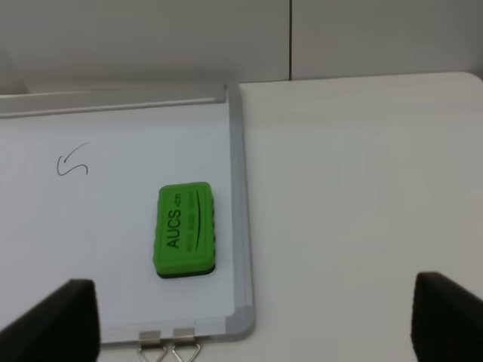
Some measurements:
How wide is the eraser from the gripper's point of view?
~59 mm
